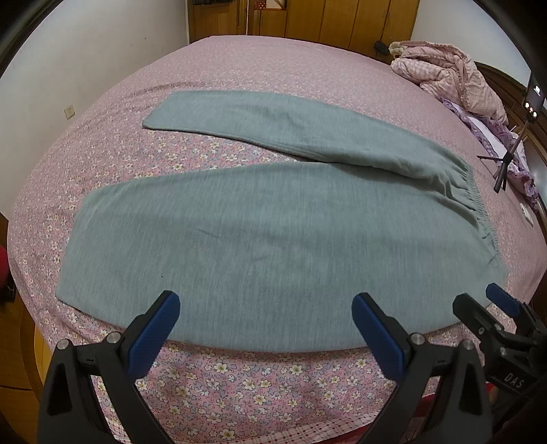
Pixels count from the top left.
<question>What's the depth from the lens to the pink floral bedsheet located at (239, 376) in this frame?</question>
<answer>14.3 cm, roughly.</answer>
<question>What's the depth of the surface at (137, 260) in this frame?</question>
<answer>17.0 cm, roughly.</answer>
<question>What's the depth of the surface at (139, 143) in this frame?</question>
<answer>24.4 cm, roughly.</answer>
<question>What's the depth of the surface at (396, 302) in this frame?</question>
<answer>17.4 cm, roughly.</answer>
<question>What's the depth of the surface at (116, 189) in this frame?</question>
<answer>20.0 cm, roughly.</answer>
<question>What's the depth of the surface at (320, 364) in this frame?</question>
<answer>15.1 cm, roughly.</answer>
